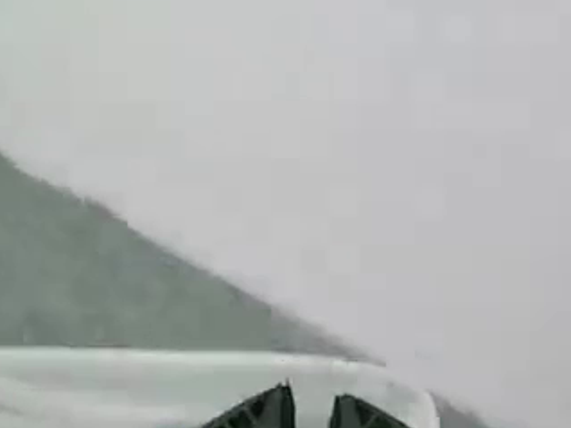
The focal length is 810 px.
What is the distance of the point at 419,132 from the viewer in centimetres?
49.9

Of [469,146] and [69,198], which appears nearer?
[469,146]

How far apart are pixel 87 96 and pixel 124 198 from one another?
3.01 inches

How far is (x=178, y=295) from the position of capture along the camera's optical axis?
0.53 m

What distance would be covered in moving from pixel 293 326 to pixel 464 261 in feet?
0.40

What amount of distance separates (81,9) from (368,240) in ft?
0.84

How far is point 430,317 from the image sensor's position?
524 mm

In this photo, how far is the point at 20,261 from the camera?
0.51m

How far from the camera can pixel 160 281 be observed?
0.54 metres

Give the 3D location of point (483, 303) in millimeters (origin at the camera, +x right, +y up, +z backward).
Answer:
(126, -57, -505)

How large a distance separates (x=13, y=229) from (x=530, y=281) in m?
0.33

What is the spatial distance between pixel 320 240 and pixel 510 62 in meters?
0.17

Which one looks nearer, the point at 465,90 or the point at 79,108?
the point at 465,90

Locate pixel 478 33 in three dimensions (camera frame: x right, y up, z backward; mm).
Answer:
(113, 106, -470)

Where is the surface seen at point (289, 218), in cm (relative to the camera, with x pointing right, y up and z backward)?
(0.3, -0.3, -55.2)

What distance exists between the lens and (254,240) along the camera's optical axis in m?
0.57

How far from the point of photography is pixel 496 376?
0.51 m

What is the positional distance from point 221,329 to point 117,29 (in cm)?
22.2

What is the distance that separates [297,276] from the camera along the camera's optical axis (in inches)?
21.93

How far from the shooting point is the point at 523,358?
501mm
